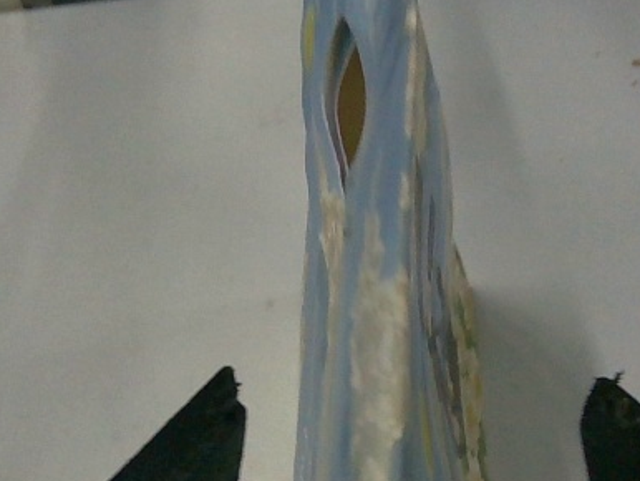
### What's nearer the camera in this picture, pixel (75,233) or pixel (329,19)? Answer in a sentence.
That would be pixel (329,19).

### Which is nearer to the camera, would you say: pixel (126,198) or pixel (70,339)? Answer in a sentence.
It's pixel (70,339).

### What's the spatial distance between pixel (70,339) and pixel (128,223)? Answer in a sentence.
The distance is about 0.055 m.

### What is the distance between the camera and pixel (128,223)? Answer in a sentence.
I'd estimate 0.277 m.

### How distant is pixel (113,193) from pixel (126,198)? Tell me briefly.
About 0.008 m.

